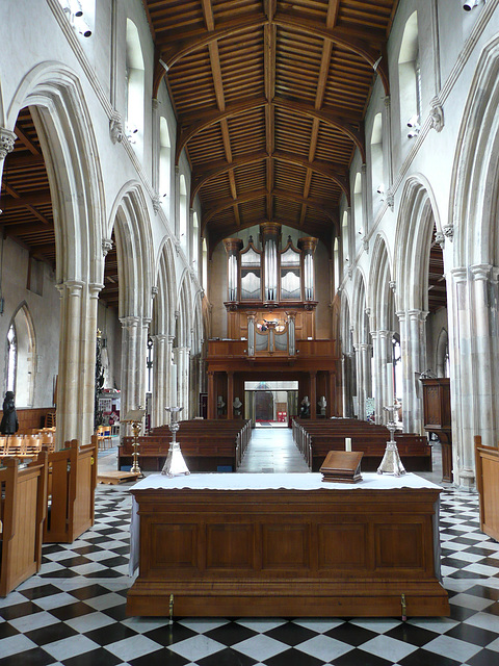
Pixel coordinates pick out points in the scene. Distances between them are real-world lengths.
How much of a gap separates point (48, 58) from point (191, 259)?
13382 mm

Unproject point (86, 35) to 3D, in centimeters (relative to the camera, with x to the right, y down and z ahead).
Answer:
(-211, -385, 712)

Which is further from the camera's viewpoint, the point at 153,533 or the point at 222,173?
the point at 222,173

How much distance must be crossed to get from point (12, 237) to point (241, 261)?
38.4 ft

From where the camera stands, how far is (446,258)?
9023 mm

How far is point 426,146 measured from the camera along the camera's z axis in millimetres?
9992

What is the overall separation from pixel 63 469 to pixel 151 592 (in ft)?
7.38

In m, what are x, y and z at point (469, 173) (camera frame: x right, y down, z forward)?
(3.29, -2.39, 8.20)

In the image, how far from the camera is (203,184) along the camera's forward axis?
19734mm

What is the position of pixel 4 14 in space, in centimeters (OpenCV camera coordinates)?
(-248, -322, 554)

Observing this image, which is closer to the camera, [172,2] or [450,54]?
[450,54]

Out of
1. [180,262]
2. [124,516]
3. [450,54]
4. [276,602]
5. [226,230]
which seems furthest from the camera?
[226,230]

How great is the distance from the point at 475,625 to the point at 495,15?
6.98 meters

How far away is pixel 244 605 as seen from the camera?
348 centimetres

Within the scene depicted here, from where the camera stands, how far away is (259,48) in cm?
1376

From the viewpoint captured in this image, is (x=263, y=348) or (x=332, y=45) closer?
(x=332, y=45)

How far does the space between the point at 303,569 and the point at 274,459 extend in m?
8.60

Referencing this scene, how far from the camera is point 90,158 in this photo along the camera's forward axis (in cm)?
839

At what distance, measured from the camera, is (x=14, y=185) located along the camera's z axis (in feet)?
38.6

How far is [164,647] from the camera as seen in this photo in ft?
10.2

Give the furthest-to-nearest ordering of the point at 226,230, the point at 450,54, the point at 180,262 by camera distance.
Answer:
the point at 226,230
the point at 180,262
the point at 450,54

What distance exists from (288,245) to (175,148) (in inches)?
400

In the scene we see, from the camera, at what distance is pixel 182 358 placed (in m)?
19.0
